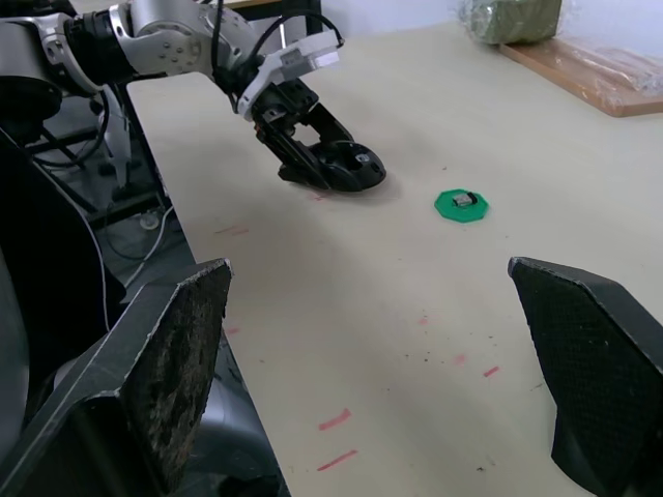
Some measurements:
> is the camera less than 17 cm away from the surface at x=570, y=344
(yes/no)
Yes
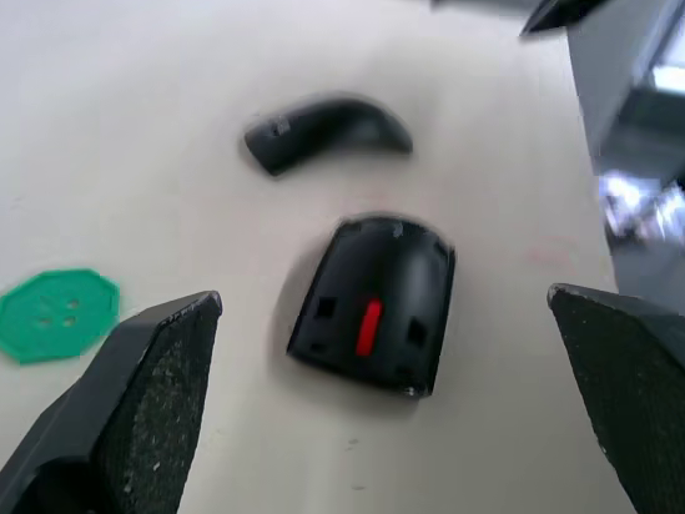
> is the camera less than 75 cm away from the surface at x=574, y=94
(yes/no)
Yes
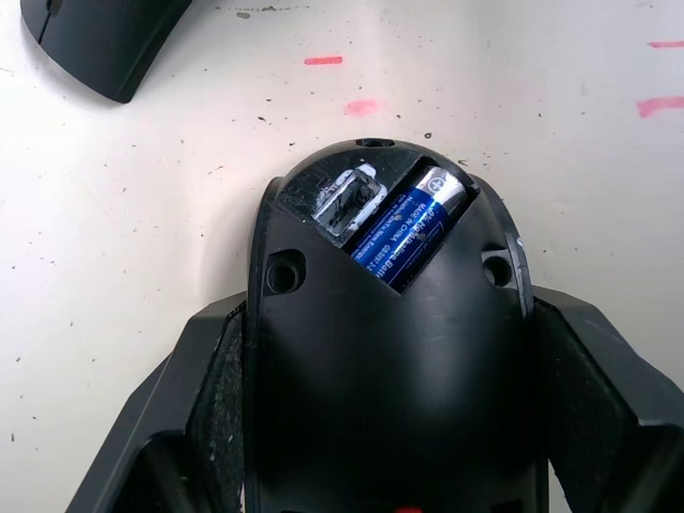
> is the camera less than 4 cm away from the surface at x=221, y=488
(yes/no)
No
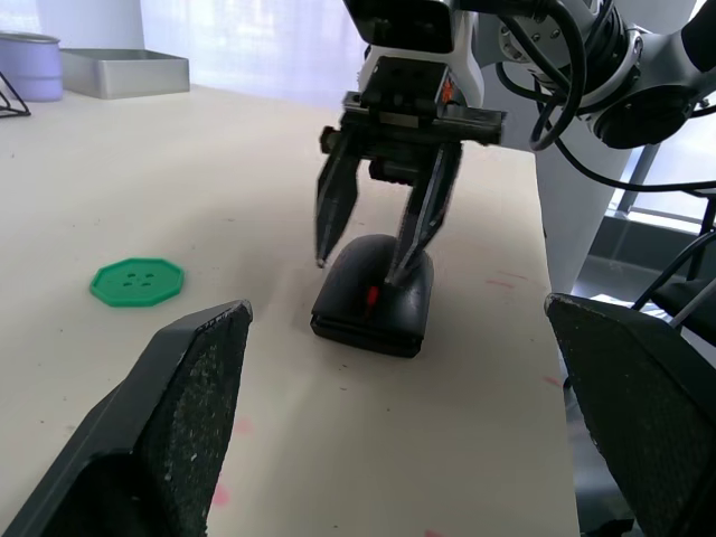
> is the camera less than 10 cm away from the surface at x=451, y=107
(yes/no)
No
